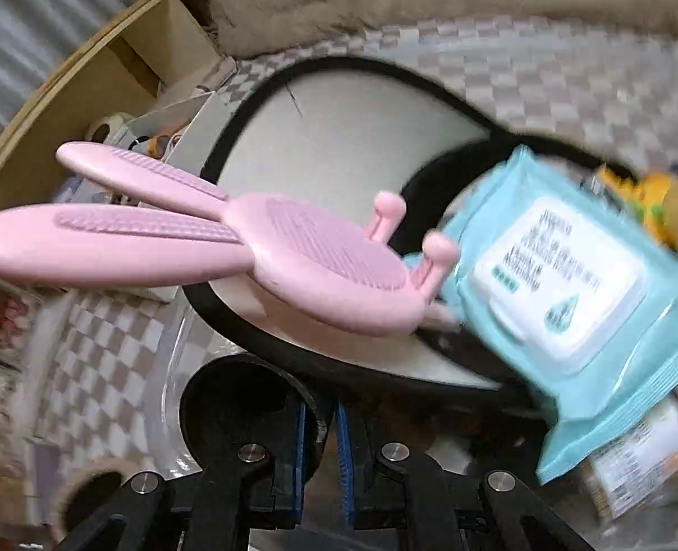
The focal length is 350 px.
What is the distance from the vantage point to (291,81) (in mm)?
149

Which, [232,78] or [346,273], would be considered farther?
[232,78]

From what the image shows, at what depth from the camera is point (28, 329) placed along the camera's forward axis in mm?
452

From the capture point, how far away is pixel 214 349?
355mm

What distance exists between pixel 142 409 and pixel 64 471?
8.50 inches

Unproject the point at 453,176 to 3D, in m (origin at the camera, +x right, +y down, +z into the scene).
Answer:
(0.064, -0.055, 0.179)

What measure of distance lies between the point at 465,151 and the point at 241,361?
159 millimetres

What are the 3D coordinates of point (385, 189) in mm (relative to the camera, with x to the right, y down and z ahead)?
(23, -42, 165)

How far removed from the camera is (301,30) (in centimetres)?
63.1

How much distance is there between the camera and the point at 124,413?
1.133ft

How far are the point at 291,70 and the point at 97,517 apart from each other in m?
0.185

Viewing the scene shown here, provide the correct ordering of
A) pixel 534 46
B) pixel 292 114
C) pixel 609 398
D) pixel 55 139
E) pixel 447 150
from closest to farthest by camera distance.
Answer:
pixel 609 398, pixel 292 114, pixel 447 150, pixel 534 46, pixel 55 139

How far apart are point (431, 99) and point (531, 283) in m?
0.111

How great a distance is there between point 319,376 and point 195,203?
6.6 centimetres

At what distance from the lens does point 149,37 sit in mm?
673

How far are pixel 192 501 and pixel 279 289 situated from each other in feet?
0.179

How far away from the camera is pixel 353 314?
8.8cm

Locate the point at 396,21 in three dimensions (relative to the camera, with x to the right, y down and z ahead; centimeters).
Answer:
(12.9, -54.3, 58.4)

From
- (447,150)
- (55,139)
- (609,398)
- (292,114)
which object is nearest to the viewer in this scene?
(609,398)

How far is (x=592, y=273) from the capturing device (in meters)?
0.111

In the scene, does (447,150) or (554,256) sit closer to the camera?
(554,256)

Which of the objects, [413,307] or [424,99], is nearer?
[413,307]

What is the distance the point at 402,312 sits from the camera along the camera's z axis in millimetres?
97
